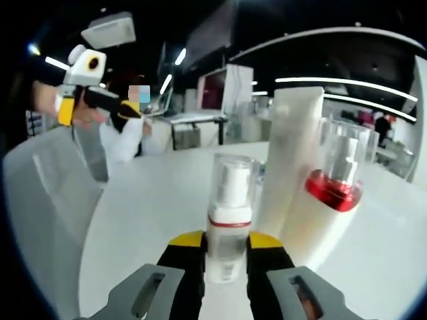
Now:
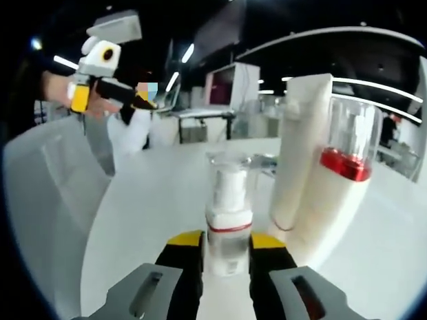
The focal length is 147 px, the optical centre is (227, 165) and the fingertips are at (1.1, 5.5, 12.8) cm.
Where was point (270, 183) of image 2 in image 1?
[259, 191]
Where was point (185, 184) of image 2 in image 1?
[180, 191]
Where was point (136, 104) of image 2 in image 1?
[123, 113]
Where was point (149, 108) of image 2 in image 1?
[137, 116]
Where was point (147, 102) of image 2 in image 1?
[134, 111]
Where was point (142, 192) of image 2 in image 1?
[135, 201]
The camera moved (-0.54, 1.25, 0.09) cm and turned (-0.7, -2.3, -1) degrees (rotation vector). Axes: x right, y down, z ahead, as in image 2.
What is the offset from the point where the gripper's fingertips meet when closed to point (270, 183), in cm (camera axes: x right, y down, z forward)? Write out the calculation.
Match in image 1: (259, 191)
Lens distortion: small
Corrected for the turn = (259, 191) rotated by (0.7, 2.3, 1) degrees = (265, 190)
Parallax in y = 190 − 183 = 7 px, too small to triangulate
Depth by eye ≈ 30.2 cm
Right of the camera ≈ 9.2 cm
Down from the camera ≈ 3.9 cm
Offset = (right, down, depth) − fingertips = (9.2, 3.9, 30.2) − (1.1, 5.5, 12.8) = (8.1, -1.6, 17.4) cm
Is that point where the fingertips would close? no
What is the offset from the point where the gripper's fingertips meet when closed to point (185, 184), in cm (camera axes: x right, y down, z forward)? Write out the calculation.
Match in image 1: (180, 191)
Lens distortion: small
Corrected for the turn = (180, 191) rotated by (0.7, 2.3, 1) degrees = (186, 188)
Parallax in y = 188 − 184 = 4 px, too small to triangulate
Depth by eye ≈ 28.4 cm
Right of the camera ≈ -8.3 cm
Down from the camera ≈ 3.9 cm
Offset = (right, down, depth) − fingertips = (-8.3, 3.9, 28.4) − (1.1, 5.5, 12.8) = (-9.4, -1.6, 15.6) cm
Is that point where the fingertips would close? no
